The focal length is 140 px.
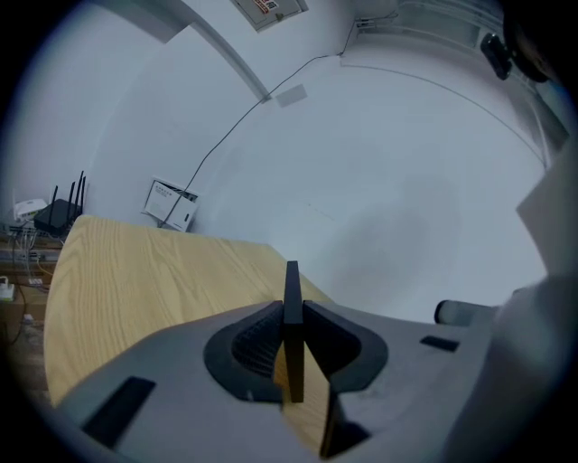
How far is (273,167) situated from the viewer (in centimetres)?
66.2

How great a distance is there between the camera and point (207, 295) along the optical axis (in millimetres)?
190

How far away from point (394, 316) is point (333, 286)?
245 mm

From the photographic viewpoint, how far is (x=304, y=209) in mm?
558

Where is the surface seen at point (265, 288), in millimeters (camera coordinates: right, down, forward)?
(-61, 135, 306)

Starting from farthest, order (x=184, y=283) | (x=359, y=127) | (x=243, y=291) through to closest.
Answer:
(x=359, y=127), (x=243, y=291), (x=184, y=283)

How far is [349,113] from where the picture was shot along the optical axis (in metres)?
0.53

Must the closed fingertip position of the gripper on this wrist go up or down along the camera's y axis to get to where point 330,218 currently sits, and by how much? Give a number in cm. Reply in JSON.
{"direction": "up", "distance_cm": 10.3}

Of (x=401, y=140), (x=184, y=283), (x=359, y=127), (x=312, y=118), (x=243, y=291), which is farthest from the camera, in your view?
(x=312, y=118)

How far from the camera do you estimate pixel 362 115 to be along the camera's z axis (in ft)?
1.64

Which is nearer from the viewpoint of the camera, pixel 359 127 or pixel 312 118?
pixel 359 127

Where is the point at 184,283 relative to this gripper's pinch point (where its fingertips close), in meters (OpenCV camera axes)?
(-0.178, 0.030, 0.068)

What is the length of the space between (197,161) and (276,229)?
621 mm

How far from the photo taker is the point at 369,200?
0.45 m

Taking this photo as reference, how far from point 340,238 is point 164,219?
906mm

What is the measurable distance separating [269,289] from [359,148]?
628mm

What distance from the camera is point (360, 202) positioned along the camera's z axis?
0.47 m

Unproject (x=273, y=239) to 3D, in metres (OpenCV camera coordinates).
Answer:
(-0.079, 0.035, 0.602)

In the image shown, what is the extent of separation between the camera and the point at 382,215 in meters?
0.43

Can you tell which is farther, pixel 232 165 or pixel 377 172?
pixel 232 165

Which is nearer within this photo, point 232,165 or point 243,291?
point 243,291

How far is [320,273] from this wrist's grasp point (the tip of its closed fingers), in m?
0.41

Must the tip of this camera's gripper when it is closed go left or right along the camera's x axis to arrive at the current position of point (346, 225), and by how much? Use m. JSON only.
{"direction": "right", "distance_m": 0.195}

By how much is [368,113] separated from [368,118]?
4.4 centimetres

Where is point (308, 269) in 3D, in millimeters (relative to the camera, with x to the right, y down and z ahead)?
(68, 151, 517)

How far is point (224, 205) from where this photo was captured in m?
0.78

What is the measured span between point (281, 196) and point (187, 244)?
0.44m
